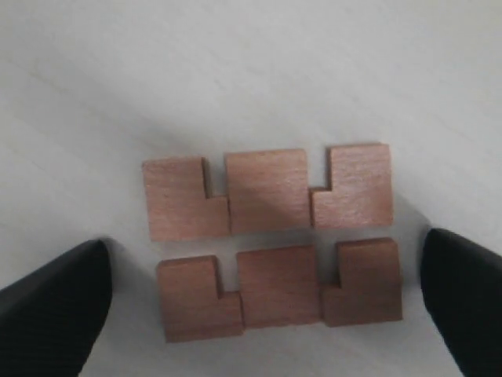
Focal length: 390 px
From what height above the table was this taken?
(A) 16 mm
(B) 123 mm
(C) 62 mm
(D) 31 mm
B
